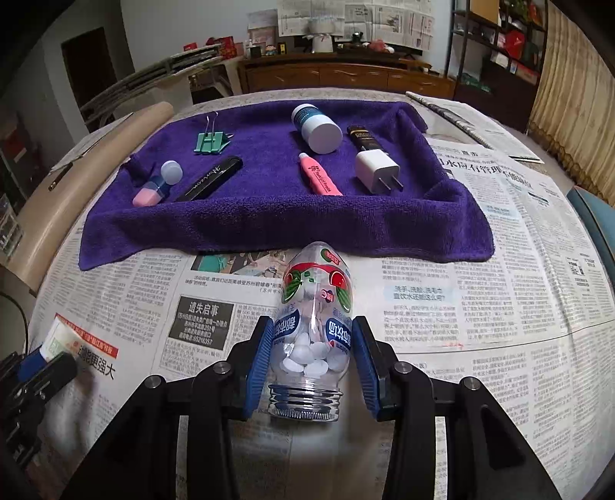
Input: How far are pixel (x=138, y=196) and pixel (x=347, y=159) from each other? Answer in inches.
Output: 8.3 in.
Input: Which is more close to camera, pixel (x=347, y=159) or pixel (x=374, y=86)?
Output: Pixel (x=347, y=159).
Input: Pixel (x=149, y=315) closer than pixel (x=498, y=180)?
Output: Yes.
